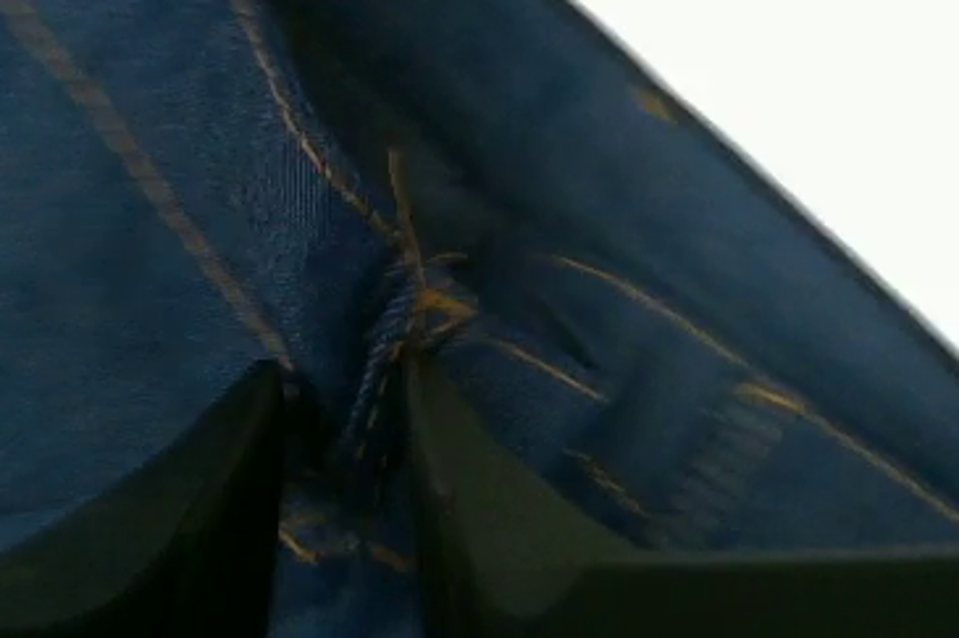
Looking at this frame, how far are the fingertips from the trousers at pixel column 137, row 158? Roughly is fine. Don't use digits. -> ten centimetres
